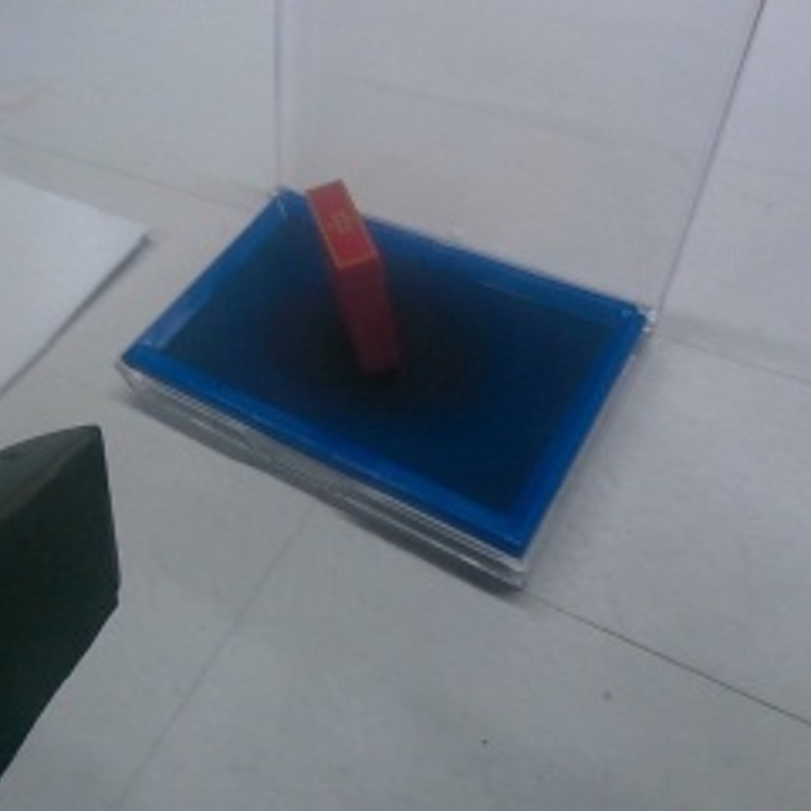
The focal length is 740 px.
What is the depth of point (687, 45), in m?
0.177
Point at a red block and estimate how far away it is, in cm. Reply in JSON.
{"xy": [356, 265], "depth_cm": 17.2}
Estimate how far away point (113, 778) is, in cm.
16.8
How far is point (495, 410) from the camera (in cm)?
19.6
